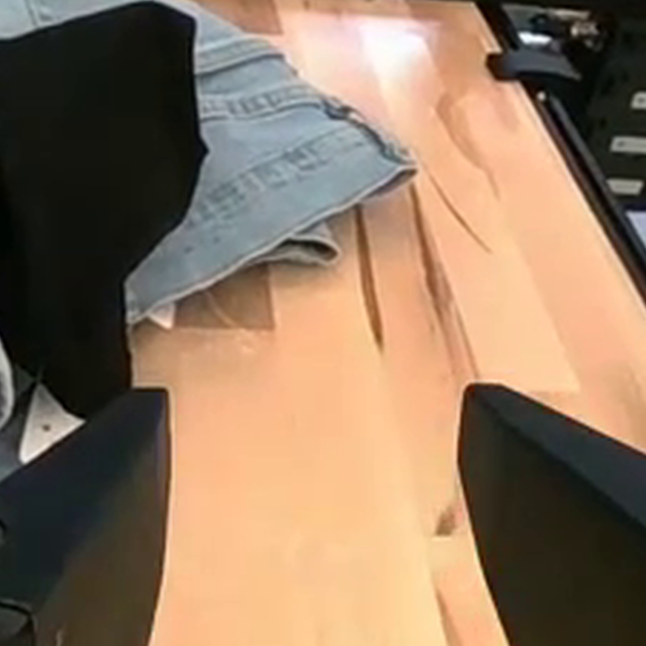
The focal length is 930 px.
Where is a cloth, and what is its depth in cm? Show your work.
Position in the image: (58, 152)
Edges: (19, 366), (23, 35)
Apparent span = √((23 - 19)² + (366 - 35)²) = 331 px
Real span ≈ 11.5 cm
Distance from the camera = focal length · real span / apparent span = 930 · 11.5 / 331 = 32.3 cm
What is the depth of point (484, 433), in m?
0.096
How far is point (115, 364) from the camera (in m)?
0.347
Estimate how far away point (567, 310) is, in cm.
44.0
